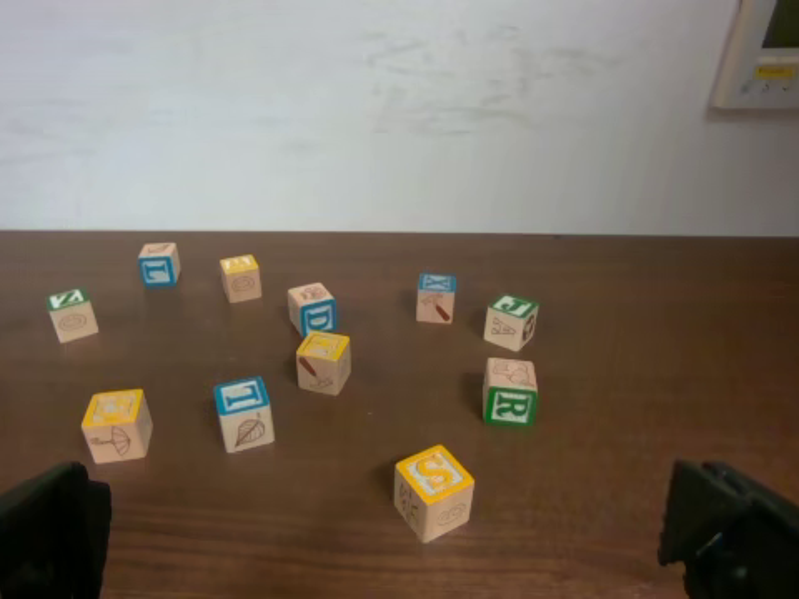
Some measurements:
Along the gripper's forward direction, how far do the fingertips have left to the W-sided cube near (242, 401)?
0.193 m

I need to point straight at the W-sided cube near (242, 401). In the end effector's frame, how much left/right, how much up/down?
0.070 m left, then 0.118 m down

